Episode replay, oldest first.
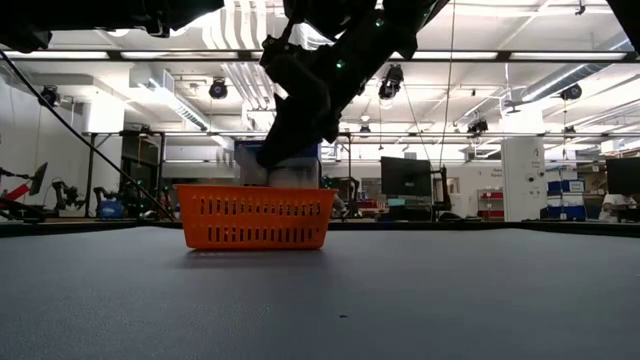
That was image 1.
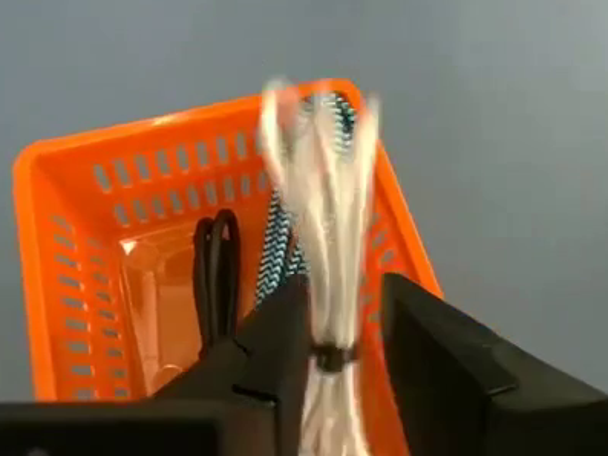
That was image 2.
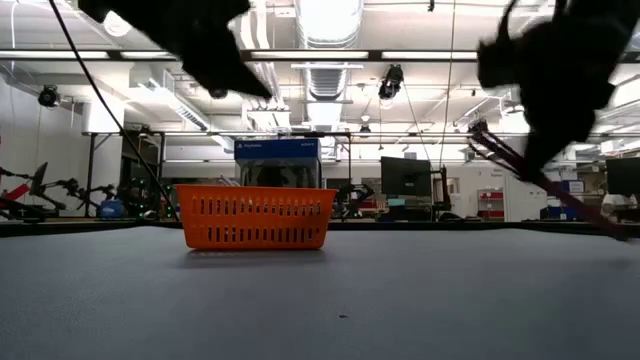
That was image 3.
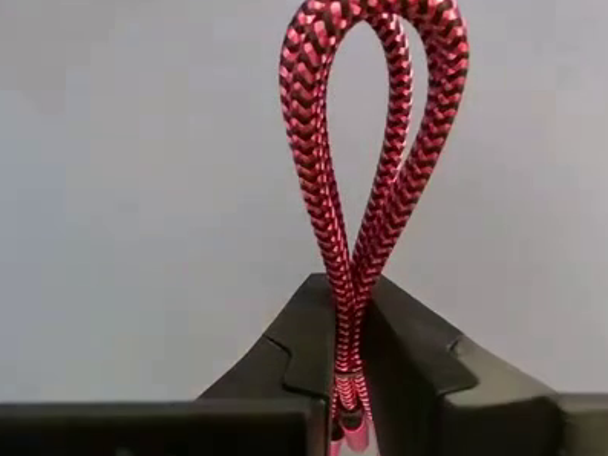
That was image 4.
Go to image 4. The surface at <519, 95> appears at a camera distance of 16.4 cm.
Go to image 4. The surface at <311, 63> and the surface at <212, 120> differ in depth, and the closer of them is the surface at <311, 63>.
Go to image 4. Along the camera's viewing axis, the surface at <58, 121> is 18.5 cm out.
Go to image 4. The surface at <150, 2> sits 18.2 cm from the camera.
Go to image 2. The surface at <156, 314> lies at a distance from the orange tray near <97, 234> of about 3.6 cm.
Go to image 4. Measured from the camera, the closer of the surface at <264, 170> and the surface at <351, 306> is the surface at <351, 306>.
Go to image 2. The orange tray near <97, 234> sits 17.6 cm from the camera.
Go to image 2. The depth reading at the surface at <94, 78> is 22.2 cm.
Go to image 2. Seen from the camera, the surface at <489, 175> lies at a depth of 21.8 cm.
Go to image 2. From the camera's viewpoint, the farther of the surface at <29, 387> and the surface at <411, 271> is the surface at <29, 387>.
